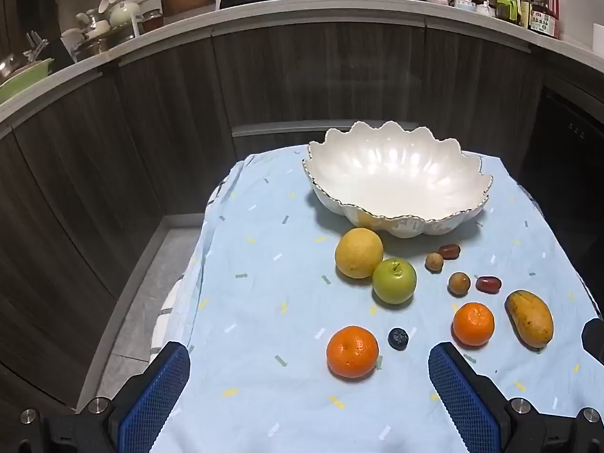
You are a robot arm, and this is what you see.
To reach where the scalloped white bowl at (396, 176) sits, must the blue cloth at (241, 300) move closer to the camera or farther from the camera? farther
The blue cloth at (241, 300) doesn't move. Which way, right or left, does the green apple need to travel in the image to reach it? left
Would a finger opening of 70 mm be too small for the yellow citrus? nope
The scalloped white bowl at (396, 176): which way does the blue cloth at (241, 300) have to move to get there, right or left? right
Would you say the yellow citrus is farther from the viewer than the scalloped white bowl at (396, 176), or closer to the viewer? closer
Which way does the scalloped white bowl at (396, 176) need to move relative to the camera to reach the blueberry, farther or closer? closer
